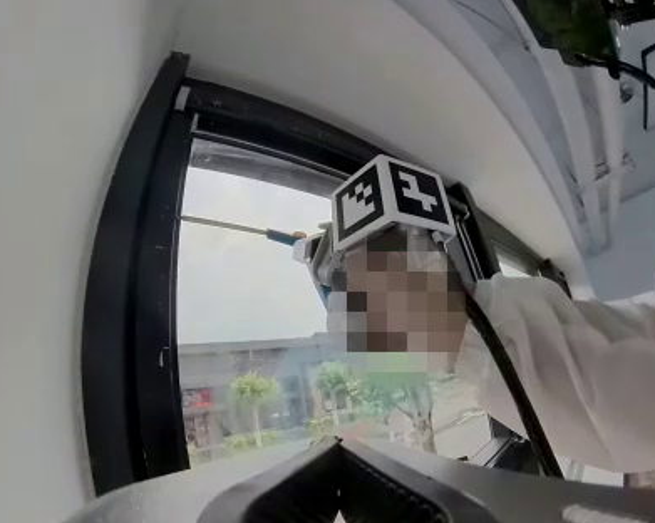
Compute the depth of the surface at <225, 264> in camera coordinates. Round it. Estimated at 42 cm.
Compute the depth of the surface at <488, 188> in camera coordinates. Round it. Estimated at 91 cm.
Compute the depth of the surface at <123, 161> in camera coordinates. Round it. Estimated at 24 cm.
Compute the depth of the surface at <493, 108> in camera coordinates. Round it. Estimated at 58 cm.
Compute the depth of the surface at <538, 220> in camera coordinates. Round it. Estimated at 116 cm.
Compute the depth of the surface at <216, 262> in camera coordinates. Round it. Estimated at 41 cm.
